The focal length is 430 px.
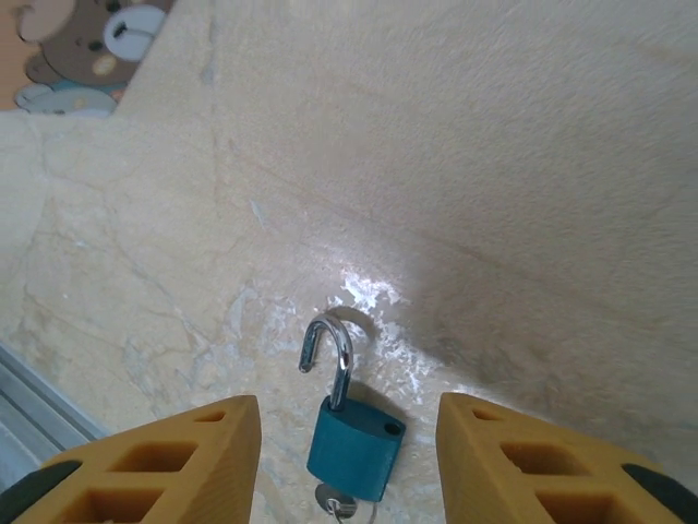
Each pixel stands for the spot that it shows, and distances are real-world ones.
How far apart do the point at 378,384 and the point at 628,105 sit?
9.0 centimetres

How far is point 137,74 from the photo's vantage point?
0.480 feet

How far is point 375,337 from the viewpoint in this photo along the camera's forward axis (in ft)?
0.39

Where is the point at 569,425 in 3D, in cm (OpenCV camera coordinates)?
(5.0, 3.8, 9.7)

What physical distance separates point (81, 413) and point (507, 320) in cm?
23.9

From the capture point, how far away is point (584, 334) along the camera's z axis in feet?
0.30

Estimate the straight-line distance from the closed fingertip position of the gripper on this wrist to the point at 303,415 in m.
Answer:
0.05

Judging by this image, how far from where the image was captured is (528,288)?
0.10m

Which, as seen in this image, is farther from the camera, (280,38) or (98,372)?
(98,372)

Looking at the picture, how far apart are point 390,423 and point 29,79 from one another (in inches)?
5.81

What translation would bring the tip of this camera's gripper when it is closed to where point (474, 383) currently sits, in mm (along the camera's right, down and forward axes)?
(30, -5, 14)

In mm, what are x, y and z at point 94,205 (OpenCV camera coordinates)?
(-109, -23, 179)

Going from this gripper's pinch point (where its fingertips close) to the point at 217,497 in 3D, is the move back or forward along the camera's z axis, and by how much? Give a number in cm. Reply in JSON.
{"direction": "back", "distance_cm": 2.6}

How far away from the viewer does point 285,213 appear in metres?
0.13

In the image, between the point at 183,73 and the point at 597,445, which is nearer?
the point at 597,445

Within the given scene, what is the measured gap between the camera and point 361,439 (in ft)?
0.38

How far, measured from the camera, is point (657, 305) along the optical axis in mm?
83

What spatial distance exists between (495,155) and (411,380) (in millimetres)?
62

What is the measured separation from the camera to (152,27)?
0.442 ft

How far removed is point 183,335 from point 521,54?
14.7 centimetres

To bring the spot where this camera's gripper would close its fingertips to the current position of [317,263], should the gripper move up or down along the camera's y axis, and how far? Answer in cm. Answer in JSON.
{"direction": "up", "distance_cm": 3.5}

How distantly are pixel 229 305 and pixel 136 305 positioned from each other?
5.7 centimetres

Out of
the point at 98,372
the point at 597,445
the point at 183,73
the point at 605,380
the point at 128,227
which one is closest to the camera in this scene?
the point at 597,445

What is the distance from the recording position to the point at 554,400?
98 millimetres

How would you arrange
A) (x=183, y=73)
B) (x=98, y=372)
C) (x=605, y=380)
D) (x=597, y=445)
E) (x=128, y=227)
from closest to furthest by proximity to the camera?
(x=597, y=445) < (x=605, y=380) < (x=183, y=73) < (x=128, y=227) < (x=98, y=372)

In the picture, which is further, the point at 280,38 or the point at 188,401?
the point at 188,401

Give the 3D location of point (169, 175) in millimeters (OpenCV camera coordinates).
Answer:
(-64, -30, 149)
